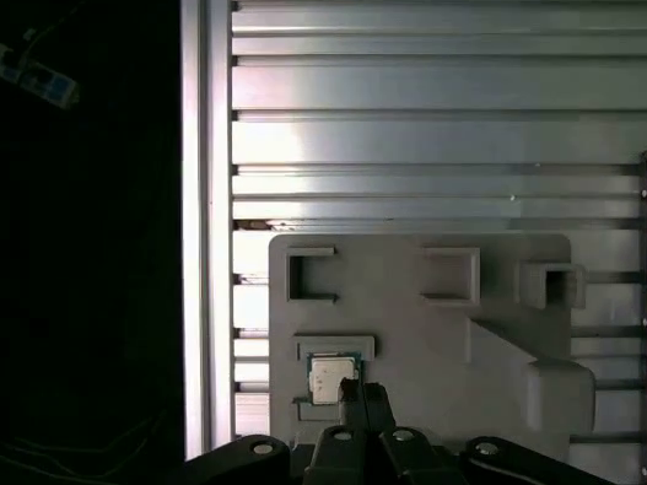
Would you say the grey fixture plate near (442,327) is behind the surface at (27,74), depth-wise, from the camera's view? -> nope
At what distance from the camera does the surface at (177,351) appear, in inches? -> 48.2in
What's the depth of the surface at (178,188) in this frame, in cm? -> 122.2cm
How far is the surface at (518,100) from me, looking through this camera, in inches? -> 13.7in
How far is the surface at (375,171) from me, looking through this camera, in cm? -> 35.5cm
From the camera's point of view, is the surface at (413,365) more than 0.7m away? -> nope
